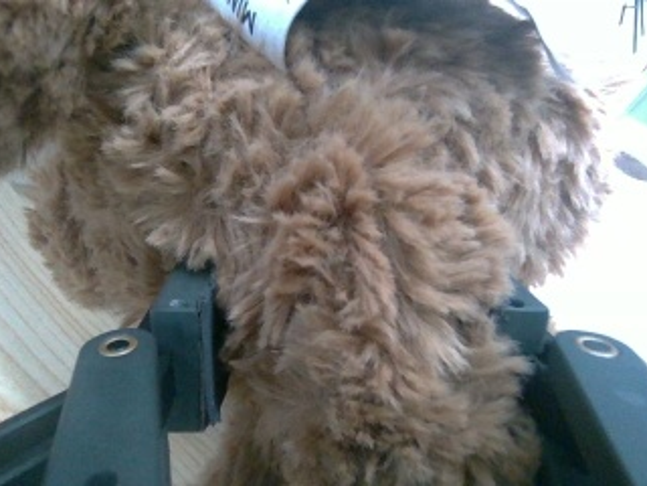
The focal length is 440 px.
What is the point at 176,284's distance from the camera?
0.243 ft

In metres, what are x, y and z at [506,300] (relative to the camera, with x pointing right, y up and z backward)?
(0.029, -0.009, -0.073)

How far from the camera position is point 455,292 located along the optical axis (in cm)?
7.0

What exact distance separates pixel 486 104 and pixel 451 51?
0.038 ft

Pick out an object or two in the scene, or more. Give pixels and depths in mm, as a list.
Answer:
- bear [368, 335]: 65 mm

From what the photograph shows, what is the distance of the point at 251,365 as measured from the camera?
7.4 centimetres

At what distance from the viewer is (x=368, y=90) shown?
76 mm

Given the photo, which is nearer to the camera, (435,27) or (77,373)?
(77,373)

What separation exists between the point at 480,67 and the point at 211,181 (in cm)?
5.3

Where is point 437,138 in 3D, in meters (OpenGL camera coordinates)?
(0.019, 0.018, -0.076)

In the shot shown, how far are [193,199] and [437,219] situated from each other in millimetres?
42

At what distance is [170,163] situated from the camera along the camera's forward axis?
0.252 feet

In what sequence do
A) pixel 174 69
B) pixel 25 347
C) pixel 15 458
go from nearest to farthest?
pixel 15 458
pixel 174 69
pixel 25 347

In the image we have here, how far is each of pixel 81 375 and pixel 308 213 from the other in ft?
0.132

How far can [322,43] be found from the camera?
0.259 ft

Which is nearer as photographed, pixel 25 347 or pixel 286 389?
pixel 286 389

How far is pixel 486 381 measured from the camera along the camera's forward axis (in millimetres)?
69

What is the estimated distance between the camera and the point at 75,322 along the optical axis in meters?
0.146
